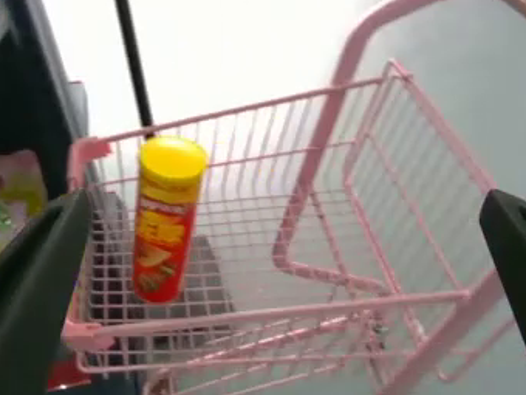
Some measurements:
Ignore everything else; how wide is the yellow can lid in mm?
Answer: The breadth of the yellow can lid is about 65 millimeters.
